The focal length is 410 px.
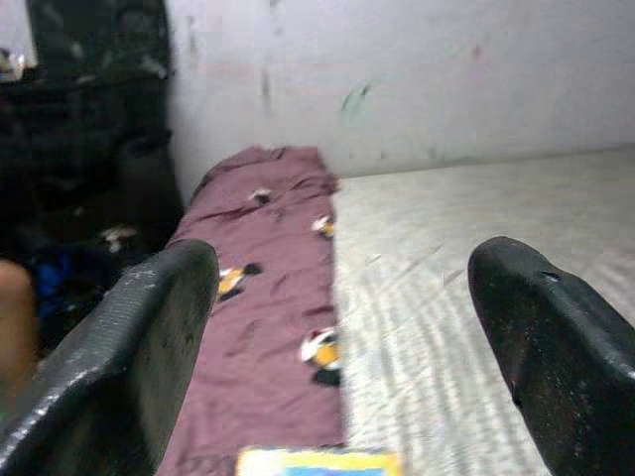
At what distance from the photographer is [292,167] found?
129.5 cm

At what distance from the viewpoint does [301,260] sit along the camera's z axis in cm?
88.0

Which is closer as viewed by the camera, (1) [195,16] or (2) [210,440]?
(2) [210,440]

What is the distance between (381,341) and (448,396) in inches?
5.52

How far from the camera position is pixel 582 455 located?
0.06m

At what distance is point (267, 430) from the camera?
0.49m

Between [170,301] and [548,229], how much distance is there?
100.2 cm

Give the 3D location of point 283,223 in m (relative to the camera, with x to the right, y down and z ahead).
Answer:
(-0.100, -0.033, 1.058)

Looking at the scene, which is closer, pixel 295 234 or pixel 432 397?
pixel 432 397

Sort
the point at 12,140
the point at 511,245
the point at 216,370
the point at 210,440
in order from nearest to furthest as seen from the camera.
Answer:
the point at 511,245, the point at 210,440, the point at 216,370, the point at 12,140

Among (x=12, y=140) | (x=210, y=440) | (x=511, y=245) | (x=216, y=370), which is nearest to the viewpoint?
(x=511, y=245)

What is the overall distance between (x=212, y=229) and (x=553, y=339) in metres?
1.04

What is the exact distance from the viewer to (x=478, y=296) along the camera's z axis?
0.10 m

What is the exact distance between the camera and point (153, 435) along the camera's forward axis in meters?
0.07

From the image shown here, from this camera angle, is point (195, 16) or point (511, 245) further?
point (195, 16)

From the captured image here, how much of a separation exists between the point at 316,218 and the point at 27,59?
3.495ft

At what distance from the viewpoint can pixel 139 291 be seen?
2.75 inches

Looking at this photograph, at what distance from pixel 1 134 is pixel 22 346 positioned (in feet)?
1.69

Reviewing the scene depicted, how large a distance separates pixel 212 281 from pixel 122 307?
3.7cm

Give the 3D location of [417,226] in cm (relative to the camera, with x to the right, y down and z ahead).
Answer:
(23.8, -2.5, 100.9)

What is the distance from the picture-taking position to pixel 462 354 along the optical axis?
1.968ft

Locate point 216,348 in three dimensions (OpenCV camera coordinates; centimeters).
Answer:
(-16.9, 18.1, 65.3)

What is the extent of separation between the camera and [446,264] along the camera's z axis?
2.733 ft
